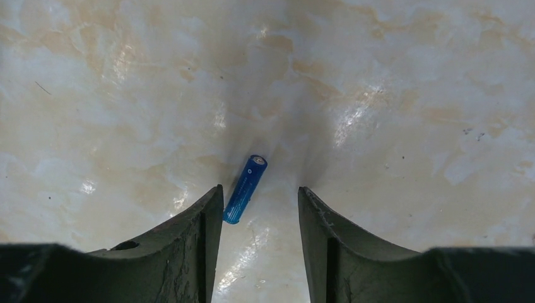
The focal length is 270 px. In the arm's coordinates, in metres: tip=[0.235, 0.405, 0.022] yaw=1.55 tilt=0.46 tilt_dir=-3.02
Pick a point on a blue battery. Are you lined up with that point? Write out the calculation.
Blue battery: pixel (257, 163)
Spot straight below the gripper: (261, 186)
Offset right in the image: about -0.001 m
Offset up in the image: about 0.016 m
Image right, in the arm's axes = (cos(yaw), sin(yaw)) = (cos(1.55), sin(1.55)) = (0.021, 1.000)
Image up, in the arm's axes = (-sin(yaw), cos(yaw)) = (-1.000, 0.021)
Move = offset right * image right + offset up * image up = -0.001 * (0.021, 1.000) + 0.016 * (-1.000, 0.021) = (-0.016, -0.001) m
Target = tip + move = (0.235, 0.405) + (-0.016, -0.001) = (0.219, 0.404) m
Distance to move = sqrt((-0.016)^2 + (-0.001)^2) = 0.016 m
Lined up (within 0.02 m)? 0.016 < 0.02, so yes
